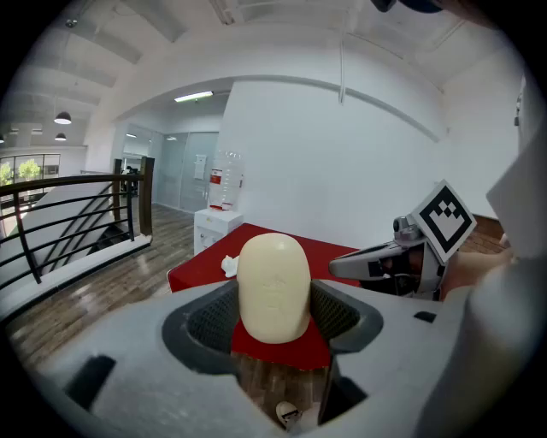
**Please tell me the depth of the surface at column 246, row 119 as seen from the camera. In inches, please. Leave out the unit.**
38.6

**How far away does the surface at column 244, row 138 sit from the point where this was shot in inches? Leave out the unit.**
39.8

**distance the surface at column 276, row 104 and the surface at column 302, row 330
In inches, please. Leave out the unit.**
55.0

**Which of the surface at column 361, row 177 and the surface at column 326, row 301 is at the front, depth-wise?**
surface at column 326, row 301

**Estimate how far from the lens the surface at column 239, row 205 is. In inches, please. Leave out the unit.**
44.1

